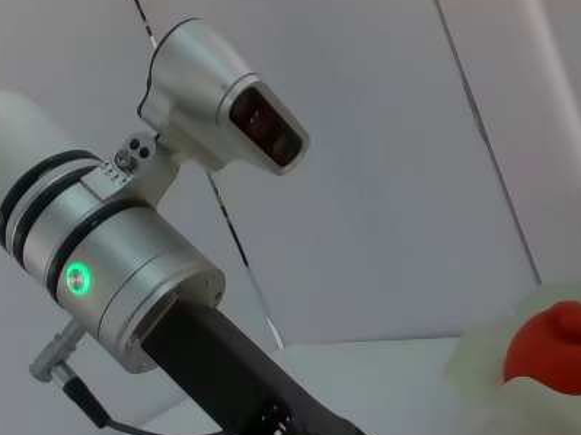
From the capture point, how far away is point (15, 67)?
0.917m

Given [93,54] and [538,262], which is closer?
[538,262]

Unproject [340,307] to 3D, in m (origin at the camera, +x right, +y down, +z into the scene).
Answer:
(0.052, 0.095, 0.927)

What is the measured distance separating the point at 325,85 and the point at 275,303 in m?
0.295

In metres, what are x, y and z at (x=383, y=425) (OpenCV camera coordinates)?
(0.068, 0.152, 0.639)

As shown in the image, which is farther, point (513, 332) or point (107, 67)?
point (107, 67)

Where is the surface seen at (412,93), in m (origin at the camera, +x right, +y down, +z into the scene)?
(0.102, -0.103, 0.749)

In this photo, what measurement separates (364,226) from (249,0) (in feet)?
0.799

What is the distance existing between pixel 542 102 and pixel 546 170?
0.053m

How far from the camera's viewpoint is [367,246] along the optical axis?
2.821ft

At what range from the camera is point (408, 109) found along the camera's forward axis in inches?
29.90

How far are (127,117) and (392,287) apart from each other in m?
0.352

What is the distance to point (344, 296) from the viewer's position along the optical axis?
2.996 ft

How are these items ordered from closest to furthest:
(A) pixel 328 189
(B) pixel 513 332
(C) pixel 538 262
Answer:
1. (B) pixel 513 332
2. (C) pixel 538 262
3. (A) pixel 328 189

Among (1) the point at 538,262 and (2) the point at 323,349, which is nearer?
(1) the point at 538,262

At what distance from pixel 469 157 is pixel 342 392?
8.91 inches

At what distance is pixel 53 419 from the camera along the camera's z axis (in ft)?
2.940

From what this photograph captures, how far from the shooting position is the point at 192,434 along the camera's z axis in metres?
0.814

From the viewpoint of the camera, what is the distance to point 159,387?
0.957 metres

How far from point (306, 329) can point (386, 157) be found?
0.270 m

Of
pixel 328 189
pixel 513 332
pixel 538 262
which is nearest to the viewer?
pixel 513 332

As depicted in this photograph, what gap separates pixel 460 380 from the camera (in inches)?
21.33

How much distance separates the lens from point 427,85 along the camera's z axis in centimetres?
73.3
